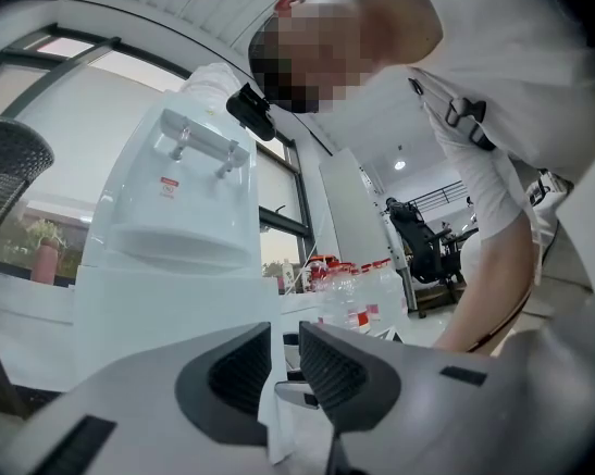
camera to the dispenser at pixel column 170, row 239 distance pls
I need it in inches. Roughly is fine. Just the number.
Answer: 7
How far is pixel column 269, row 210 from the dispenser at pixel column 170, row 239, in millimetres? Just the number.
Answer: 1222
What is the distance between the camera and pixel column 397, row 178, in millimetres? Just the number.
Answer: 5140
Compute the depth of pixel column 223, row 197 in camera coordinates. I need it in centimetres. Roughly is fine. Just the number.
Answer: 34
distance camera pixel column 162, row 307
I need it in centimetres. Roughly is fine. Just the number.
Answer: 16
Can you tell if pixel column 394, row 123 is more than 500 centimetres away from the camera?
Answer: Nope.
